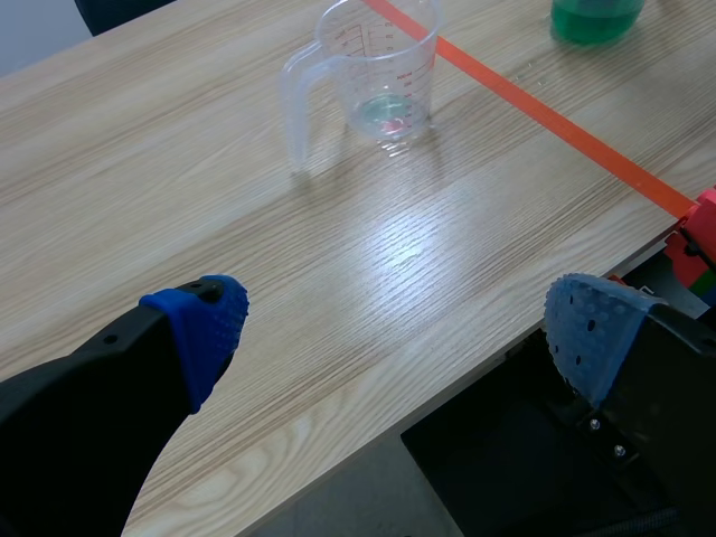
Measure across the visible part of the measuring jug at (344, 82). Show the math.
True span ≈ 11.4 cm
Edges: (281, 82), (431, 82)
Span in pixels = 431 - 281 = 150 px
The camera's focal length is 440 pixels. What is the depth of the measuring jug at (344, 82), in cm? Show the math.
Distance from the camera = focal length · true span / span in pixels = 440 · 11.4 / 150 = 33.4 cm
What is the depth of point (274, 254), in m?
0.330
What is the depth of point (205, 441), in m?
0.265
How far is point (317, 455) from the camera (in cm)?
25.2
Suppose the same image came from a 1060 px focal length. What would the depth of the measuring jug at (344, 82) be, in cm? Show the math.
Distance from the camera = focal length · true span / span in pixels = 1060 · 11.4 / 150 = 80.6 cm
